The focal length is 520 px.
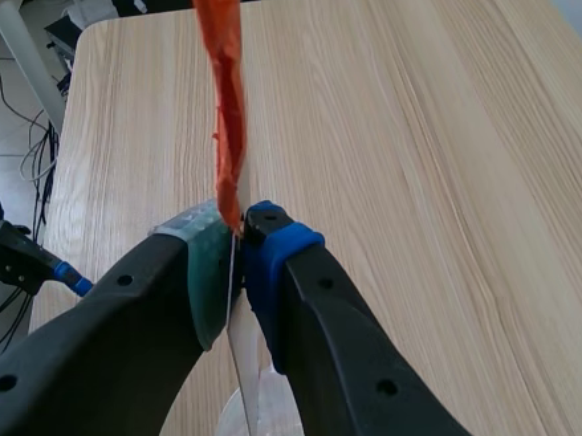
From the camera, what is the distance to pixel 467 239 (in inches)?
18.24

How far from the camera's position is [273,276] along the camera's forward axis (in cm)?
10.0

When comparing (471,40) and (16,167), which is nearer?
(471,40)

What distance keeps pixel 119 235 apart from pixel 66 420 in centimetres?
43.8

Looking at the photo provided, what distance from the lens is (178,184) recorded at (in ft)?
1.697

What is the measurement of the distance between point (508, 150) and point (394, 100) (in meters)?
0.132

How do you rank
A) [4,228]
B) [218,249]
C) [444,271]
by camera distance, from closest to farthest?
[218,249], [4,228], [444,271]

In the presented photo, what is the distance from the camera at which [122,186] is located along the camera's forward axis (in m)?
0.519

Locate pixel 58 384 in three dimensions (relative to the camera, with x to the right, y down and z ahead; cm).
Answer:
(-2.9, 2.1, 6.5)

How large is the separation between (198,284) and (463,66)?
1.884 feet

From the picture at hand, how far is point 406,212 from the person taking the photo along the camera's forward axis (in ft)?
1.586

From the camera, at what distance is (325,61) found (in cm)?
61.8

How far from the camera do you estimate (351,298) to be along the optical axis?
86 mm

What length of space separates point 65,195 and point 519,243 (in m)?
0.433

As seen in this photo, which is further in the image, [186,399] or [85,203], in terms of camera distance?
[85,203]

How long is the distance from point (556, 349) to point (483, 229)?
118mm

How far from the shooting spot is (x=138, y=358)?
0.085 m

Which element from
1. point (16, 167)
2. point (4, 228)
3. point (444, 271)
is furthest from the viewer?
point (16, 167)

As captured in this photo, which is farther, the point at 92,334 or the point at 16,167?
the point at 16,167

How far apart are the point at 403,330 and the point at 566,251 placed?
167mm

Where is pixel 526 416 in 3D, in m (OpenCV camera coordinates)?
(0.170, 0.144, 0.373)

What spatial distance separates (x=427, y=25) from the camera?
649 mm

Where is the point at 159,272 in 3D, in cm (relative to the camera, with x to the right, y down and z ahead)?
(-2.3, 1.0, 9.1)
